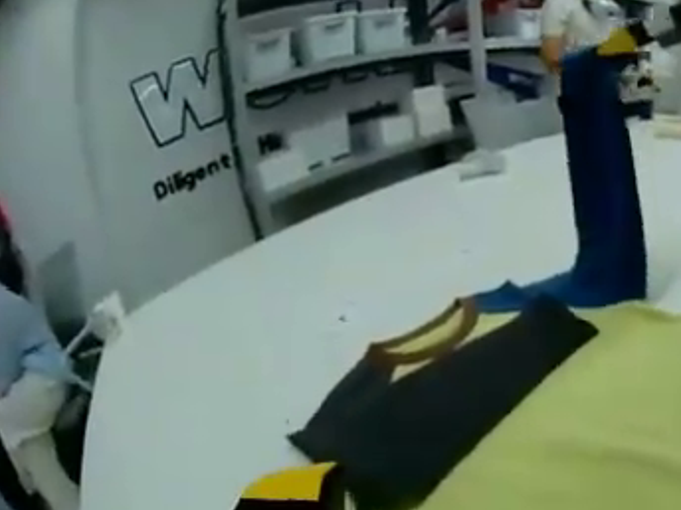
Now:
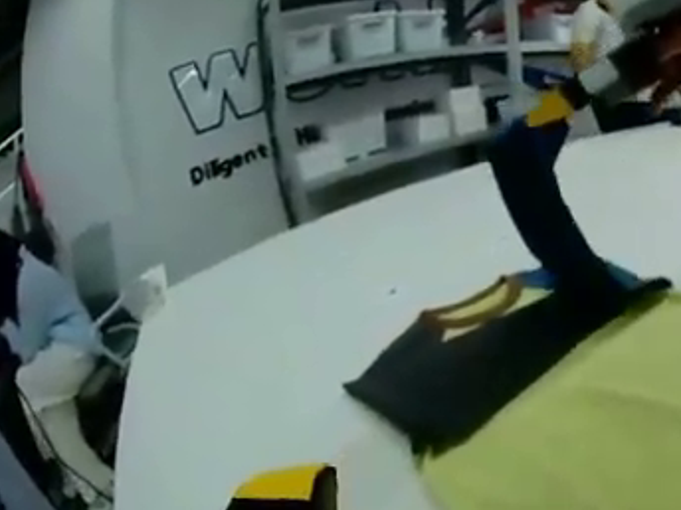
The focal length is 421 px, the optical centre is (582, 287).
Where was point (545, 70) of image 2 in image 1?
[510, 67]
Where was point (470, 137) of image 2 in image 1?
[435, 138]
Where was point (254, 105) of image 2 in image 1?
[215, 115]
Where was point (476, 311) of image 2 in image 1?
[428, 343]
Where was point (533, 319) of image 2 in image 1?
[491, 351]
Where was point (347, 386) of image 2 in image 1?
[292, 438]
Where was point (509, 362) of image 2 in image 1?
[466, 405]
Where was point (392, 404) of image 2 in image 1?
[340, 458]
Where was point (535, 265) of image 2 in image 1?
[495, 284]
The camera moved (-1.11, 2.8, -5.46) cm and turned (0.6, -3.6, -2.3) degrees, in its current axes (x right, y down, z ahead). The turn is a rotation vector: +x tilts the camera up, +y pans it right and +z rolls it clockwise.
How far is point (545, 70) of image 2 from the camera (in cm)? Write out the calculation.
Match in image 1: (510, 67)
Lens distortion: too large to triangulate
Depth by eye ≈ 341.6 cm
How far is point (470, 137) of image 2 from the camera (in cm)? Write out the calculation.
Match in image 1: (435, 138)
Lens distortion: too large to triangulate
Depth by eye ≈ 238.9 cm
